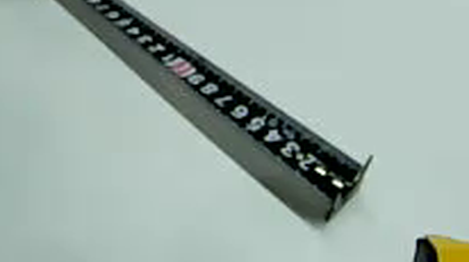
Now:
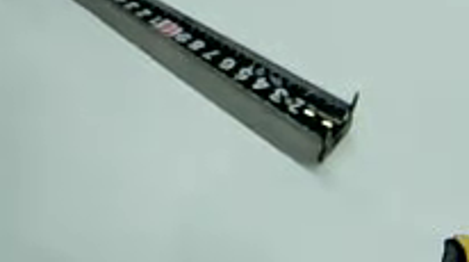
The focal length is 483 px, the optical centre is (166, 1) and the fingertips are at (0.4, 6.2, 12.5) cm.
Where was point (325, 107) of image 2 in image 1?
[336, 166]
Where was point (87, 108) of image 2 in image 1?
[92, 143]
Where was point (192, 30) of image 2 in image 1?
[206, 72]
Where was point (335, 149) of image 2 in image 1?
[343, 209]
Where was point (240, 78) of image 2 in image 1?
[251, 128]
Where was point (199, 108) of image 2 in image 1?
[206, 151]
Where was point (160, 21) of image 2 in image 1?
[173, 59]
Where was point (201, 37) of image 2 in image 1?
[215, 80]
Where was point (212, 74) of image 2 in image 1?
[224, 121]
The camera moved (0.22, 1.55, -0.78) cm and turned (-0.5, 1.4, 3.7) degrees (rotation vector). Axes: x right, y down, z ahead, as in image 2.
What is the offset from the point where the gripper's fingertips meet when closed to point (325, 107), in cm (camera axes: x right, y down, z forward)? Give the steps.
Same point in image 1: (336, 166)
Lens distortion: too large to triangulate
Depth ≈ 19.0 cm
Right of the camera ≈ 6.6 cm
Down from the camera ≈ 4.4 cm
Offset = (right, down, depth) − fingertips = (6.6, 4.4, 19.0) − (0.4, 6.2, 12.5) = (6.2, -1.8, 6.5) cm
Would closing now pinch that exact spot? no
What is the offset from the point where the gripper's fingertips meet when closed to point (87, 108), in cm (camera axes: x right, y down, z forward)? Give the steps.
Same point in image 1: (92, 143)
Lens distortion: too large to triangulate
Depth ≈ 22.3 cm
Right of the camera = (x − centre x) × depth / focal length = (87 − 166) × 22.3 / 483 = -3.6 cm
Down from the camera = (y − centre y) × depth / focal length = (108 − 1) × 22.3 / 483 = 4.9 cm
Offset = (right, down, depth) − fingertips = (-3.6, 4.9, 22.3) − (0.4, 6.2, 12.5) = (-4.0, -1.3, 9.8) cm
Would closing now pinch that exact spot? no
